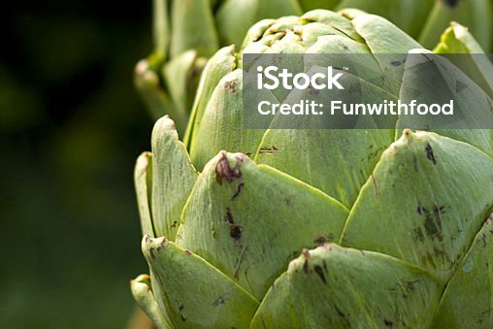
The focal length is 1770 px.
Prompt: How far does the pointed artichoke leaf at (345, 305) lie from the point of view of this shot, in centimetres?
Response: ~40.9 centimeters

